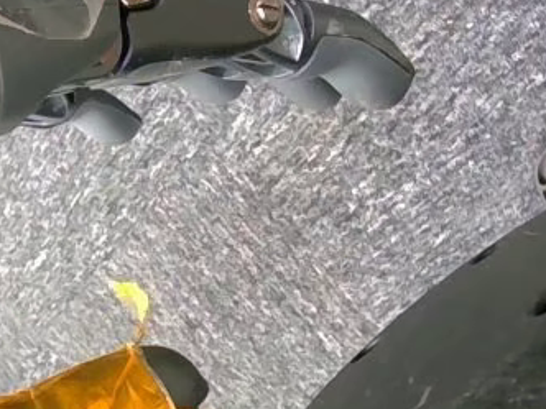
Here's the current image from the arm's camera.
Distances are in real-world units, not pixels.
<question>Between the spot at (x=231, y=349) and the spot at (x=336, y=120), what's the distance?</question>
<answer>35.6 cm.</answer>
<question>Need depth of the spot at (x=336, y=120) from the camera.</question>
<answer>71.3 cm.</answer>
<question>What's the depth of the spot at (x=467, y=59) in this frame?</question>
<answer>63.1 cm.</answer>
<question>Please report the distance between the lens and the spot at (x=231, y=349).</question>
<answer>91.3 cm.</answer>
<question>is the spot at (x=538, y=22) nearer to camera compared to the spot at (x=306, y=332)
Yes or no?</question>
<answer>Yes.</answer>
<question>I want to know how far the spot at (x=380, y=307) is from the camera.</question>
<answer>77.5 cm.</answer>
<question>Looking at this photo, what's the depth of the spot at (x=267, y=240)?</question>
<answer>81.5 cm.</answer>
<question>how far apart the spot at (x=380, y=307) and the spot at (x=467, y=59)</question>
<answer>28.0 cm.</answer>
